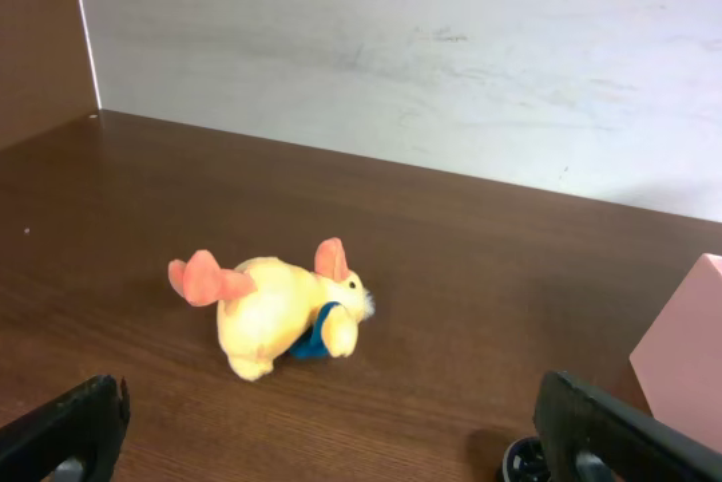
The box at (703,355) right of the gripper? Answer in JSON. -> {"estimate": true}
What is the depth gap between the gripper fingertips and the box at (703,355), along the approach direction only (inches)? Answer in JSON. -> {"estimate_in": 5.2}
